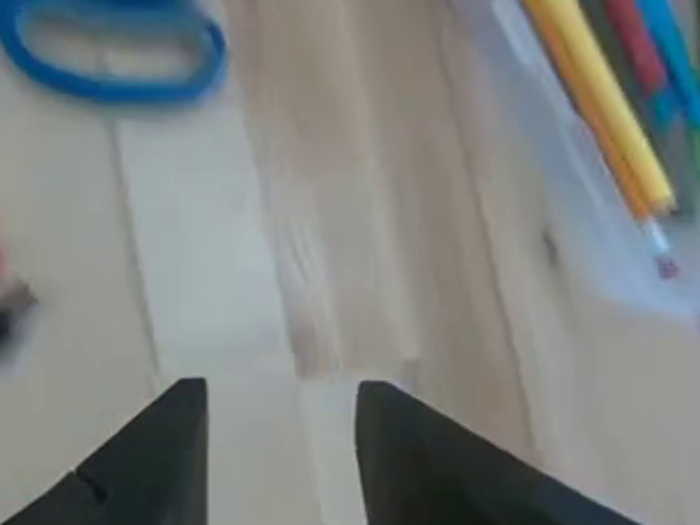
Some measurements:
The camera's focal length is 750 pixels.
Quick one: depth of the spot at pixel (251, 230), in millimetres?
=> Looks like 247 millimetres.
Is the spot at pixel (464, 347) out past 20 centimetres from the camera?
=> yes
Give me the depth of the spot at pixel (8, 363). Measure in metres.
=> About 0.214 metres.
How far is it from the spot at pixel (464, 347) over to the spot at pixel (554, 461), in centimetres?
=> roughly 5.1 centimetres
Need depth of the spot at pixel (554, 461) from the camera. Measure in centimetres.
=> Its depth is about 27.3 centimetres.
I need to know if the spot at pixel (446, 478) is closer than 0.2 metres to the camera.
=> yes
